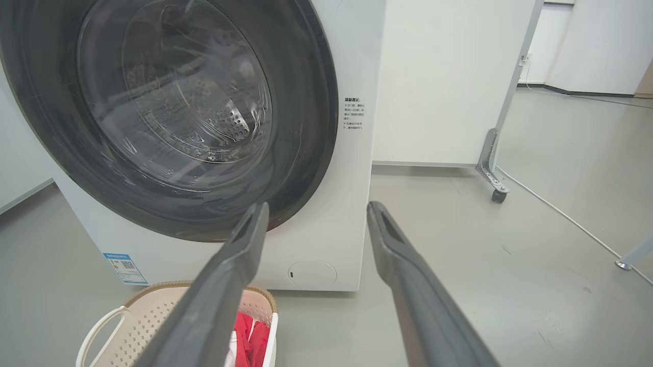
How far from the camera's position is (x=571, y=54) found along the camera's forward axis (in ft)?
7.047

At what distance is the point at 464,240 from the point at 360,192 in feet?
1.598

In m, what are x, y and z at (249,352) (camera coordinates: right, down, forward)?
(-0.121, 0.274, 0.395)

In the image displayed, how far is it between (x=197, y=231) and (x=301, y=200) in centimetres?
19.7

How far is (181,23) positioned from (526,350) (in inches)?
31.83

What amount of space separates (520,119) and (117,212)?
2.101 meters

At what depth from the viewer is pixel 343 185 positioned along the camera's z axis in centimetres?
40.8

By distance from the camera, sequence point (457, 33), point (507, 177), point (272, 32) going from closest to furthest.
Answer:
point (272, 32) → point (457, 33) → point (507, 177)

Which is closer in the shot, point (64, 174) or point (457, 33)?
point (64, 174)

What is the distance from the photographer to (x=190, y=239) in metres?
0.444

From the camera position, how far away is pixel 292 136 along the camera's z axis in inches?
13.55

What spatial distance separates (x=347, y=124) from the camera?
355 mm

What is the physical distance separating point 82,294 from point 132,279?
0.165 meters

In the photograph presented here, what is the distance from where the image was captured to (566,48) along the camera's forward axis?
85.60 inches

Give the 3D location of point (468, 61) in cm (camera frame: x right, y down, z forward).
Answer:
(46.8, -39.6, 79.7)

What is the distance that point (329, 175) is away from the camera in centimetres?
39.6

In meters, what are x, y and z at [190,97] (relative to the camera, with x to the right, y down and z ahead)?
(-0.211, -0.134, 0.386)

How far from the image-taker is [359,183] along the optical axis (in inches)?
15.95

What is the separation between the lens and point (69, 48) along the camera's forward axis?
1.025 feet

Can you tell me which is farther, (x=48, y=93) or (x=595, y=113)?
(x=595, y=113)

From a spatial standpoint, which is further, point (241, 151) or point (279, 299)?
point (279, 299)

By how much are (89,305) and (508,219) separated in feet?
3.888

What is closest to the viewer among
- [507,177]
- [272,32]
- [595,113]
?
[272,32]
